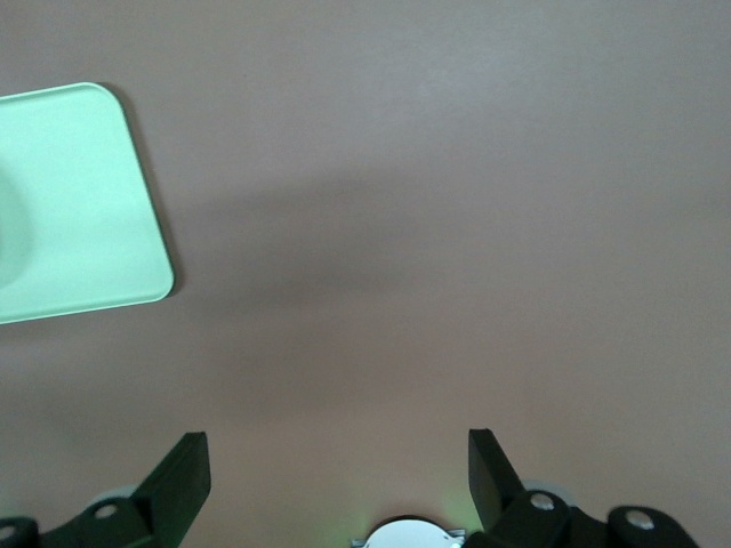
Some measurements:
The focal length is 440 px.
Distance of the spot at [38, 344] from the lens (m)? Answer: 0.606
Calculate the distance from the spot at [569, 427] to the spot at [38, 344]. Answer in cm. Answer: 75.3
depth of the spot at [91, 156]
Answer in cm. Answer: 51.9
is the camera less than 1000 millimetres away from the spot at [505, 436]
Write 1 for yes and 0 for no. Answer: 1
